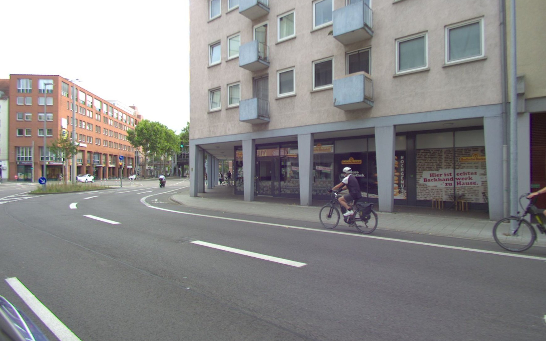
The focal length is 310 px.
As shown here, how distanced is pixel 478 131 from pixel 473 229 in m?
6.05

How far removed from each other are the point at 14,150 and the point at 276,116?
239 ft

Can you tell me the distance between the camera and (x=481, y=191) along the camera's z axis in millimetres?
12859

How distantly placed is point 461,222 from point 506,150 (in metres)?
2.66

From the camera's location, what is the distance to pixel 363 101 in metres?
12.1

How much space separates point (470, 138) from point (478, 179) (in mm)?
1681

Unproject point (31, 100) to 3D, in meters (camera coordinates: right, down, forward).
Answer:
(-54.52, -15.49, 68.65)

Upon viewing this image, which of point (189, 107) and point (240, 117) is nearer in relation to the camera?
point (240, 117)

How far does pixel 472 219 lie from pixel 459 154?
4172mm

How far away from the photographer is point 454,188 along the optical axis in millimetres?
13509

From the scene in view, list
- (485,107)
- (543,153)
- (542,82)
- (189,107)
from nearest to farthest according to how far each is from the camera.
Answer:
1. (542,82)
2. (485,107)
3. (543,153)
4. (189,107)

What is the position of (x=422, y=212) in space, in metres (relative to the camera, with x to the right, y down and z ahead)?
(5.63, 1.55, 11.80)

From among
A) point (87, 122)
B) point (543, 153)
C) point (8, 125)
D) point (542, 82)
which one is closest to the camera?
point (542, 82)

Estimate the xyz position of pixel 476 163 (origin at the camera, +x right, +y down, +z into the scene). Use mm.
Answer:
(8409, -295, 12992)

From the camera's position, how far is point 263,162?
23368 millimetres

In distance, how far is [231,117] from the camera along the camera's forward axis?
1792 cm

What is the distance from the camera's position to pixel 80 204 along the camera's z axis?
1552 centimetres

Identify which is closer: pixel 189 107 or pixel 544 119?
pixel 544 119

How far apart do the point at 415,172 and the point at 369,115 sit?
3931 millimetres

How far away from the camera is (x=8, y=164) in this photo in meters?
64.3

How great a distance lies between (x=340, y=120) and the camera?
13564 millimetres

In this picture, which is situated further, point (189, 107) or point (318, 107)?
point (189, 107)

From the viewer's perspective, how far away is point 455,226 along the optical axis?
364 inches
